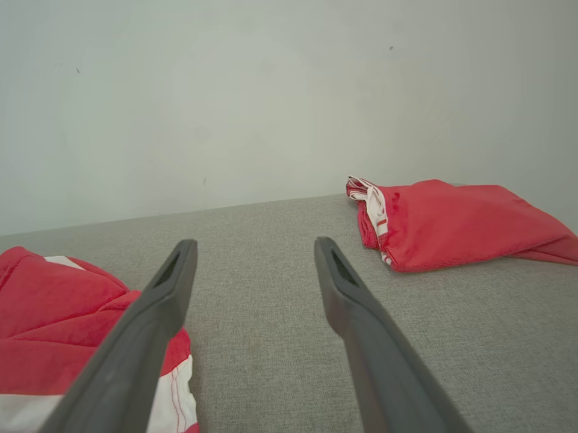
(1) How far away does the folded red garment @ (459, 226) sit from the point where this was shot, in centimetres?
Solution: 31
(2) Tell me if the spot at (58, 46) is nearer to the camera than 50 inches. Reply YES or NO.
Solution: YES.
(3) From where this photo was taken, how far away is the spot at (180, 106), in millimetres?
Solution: 563
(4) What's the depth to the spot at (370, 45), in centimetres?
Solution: 54
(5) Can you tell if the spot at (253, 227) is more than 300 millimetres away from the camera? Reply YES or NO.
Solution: YES.
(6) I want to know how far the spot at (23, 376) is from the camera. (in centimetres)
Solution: 16
